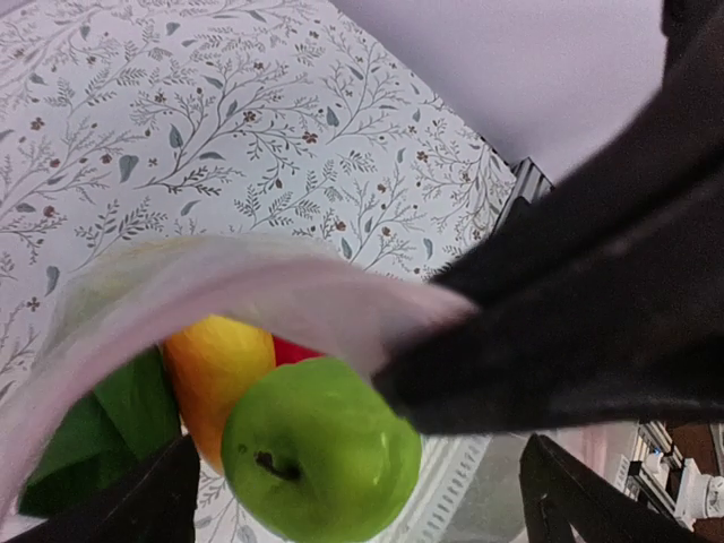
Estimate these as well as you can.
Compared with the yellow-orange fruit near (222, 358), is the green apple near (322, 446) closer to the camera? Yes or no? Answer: Yes
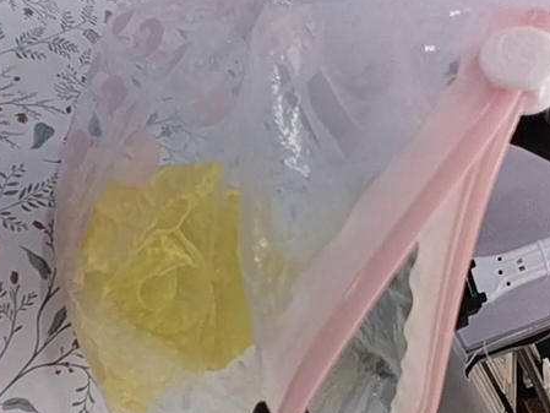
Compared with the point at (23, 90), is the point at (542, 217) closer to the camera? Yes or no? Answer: No
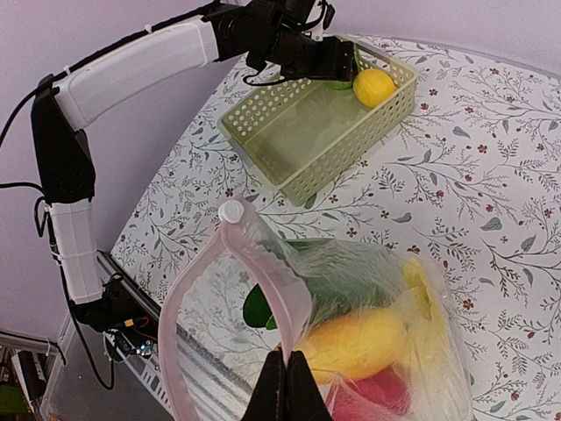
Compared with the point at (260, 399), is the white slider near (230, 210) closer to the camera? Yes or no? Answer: No
